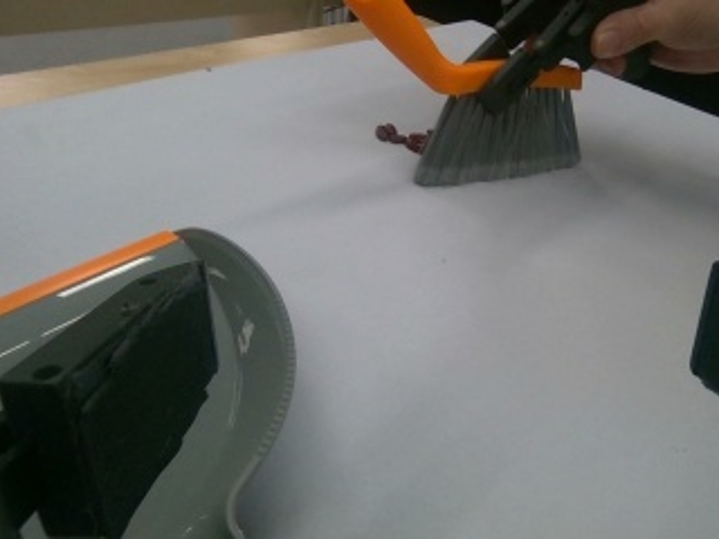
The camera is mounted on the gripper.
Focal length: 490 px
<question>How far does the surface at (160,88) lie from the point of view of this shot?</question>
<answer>about 15 inches</answer>
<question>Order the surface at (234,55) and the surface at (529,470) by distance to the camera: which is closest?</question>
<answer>the surface at (529,470)</answer>
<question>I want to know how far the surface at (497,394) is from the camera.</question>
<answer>about 8 inches</answer>
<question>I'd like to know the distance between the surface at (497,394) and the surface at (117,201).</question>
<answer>about 9 inches</answer>
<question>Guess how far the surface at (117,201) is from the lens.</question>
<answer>about 11 inches</answer>
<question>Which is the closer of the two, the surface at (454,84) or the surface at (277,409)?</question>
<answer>the surface at (277,409)</answer>
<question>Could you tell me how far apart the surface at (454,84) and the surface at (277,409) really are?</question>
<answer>about 9 inches</answer>
